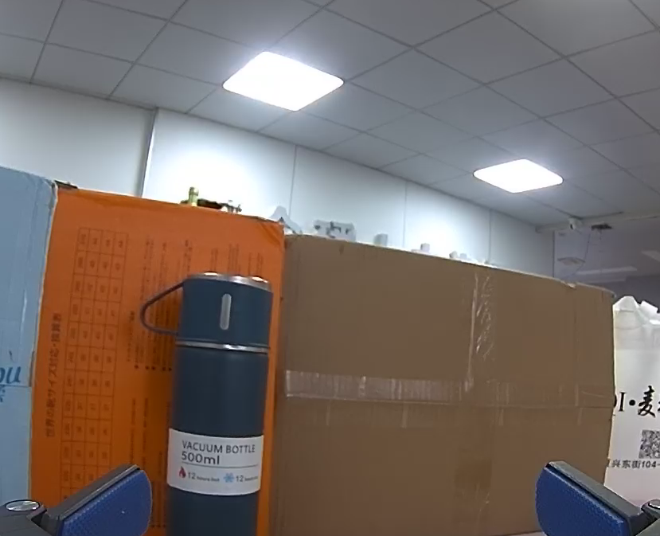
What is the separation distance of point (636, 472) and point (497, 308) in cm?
37.0

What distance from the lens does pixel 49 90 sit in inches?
146.53

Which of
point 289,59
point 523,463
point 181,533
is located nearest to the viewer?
point 181,533

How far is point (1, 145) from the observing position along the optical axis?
348.9cm

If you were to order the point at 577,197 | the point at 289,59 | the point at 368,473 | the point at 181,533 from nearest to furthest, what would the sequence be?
the point at 181,533, the point at 368,473, the point at 289,59, the point at 577,197

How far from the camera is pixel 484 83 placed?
3.473 meters

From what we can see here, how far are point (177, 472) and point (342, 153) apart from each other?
15.286ft

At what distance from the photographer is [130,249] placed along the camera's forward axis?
1.439ft

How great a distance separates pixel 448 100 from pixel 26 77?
2876mm

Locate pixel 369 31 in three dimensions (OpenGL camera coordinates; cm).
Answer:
(20.6, 127.8, -303.5)

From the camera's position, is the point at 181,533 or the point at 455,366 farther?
the point at 455,366

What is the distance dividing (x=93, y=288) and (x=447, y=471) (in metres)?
0.361

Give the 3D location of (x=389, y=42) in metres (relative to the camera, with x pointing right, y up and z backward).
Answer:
(0.322, 1.257, -3.140)

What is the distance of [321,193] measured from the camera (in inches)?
190.97

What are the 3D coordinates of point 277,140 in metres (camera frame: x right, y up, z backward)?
(-0.419, 1.018, -4.682)

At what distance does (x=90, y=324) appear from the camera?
1.369 feet

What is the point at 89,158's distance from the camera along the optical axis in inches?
150.77

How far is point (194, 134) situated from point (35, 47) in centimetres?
142.1

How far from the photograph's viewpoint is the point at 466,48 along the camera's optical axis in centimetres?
311.5

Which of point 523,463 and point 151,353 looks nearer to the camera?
point 151,353

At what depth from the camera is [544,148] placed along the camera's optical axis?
4.303m

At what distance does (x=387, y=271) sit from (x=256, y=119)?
4003 millimetres

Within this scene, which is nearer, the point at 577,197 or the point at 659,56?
the point at 659,56
